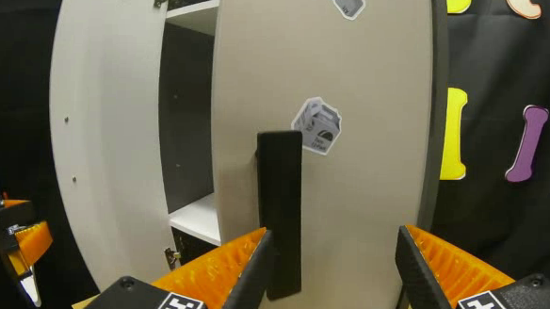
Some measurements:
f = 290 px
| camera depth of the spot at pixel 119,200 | 46.2 cm. |
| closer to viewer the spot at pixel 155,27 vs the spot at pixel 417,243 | The spot at pixel 417,243. |
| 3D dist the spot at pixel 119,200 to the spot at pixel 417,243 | 50.2 cm. |
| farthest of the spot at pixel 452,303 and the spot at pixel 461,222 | The spot at pixel 461,222. |
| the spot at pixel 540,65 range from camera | 53.8 cm. |
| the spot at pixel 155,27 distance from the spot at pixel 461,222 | 103.1 cm. |
